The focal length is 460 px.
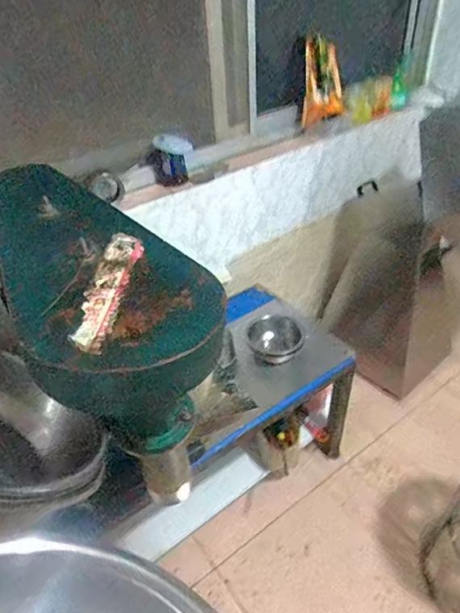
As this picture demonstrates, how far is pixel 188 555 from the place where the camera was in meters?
1.411

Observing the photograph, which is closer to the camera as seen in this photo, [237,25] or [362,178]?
[237,25]

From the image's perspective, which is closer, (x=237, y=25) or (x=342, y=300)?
(x=237, y=25)

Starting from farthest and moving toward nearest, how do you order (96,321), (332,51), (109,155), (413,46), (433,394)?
(413,46) > (433,394) > (332,51) > (109,155) > (96,321)

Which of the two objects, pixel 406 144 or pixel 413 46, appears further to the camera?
pixel 413 46

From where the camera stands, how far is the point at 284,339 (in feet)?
4.645

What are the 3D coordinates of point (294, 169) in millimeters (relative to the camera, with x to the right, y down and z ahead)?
(227, -484, 1644)

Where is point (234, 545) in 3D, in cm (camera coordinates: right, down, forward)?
(1.4, 74.7, 144.9)

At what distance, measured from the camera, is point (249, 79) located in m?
1.522

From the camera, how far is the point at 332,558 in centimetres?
143.0

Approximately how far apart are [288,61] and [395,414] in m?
1.374

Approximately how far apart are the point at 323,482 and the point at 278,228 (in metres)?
0.915

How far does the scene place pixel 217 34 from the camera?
1390mm

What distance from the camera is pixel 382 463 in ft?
5.505

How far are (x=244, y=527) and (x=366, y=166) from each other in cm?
134.8

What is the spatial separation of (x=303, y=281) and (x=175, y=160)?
699mm

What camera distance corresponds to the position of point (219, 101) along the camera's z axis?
4.884ft

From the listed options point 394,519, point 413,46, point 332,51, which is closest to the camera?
point 394,519

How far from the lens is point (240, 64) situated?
4.868 ft

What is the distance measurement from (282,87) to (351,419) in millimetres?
1194

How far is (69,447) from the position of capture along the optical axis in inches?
45.87

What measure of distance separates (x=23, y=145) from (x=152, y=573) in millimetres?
1109

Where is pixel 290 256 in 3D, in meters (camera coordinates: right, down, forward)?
(0.233, -0.193, 1.772)
